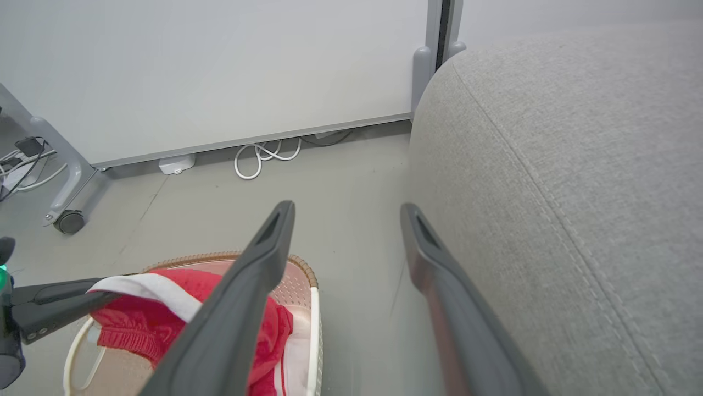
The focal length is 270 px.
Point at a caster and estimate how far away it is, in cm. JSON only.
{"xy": [68, 220], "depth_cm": 65.7}
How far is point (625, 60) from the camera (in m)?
0.22
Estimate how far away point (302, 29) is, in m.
0.55
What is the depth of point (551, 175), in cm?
17.5
